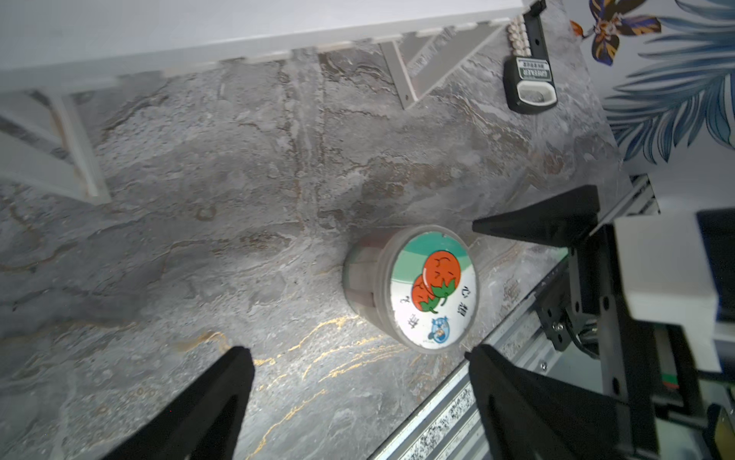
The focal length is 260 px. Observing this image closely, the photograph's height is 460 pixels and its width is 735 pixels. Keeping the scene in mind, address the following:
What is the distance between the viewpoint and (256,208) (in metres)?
0.222

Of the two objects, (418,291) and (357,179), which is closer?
(418,291)

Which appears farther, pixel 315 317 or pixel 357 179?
pixel 357 179

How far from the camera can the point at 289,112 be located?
24.2cm

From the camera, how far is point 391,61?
0.287 meters

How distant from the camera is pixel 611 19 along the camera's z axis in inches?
18.30

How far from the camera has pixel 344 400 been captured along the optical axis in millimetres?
233

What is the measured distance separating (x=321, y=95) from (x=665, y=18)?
0.589 m

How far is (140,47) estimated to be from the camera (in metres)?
0.081

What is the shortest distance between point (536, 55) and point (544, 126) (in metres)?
0.098

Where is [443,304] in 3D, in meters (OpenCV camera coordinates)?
(0.058, 0.059, 0.182)

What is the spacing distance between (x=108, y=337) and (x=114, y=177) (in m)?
0.105

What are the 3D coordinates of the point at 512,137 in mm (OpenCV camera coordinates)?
(212, -104, 361)

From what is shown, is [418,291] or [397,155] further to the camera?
[397,155]

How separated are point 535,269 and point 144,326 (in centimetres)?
42.4

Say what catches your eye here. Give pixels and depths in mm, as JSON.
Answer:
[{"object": "tub", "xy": [429, 287], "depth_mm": 179}]

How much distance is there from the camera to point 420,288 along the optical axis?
0.578ft

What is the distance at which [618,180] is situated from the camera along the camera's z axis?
1.493 feet
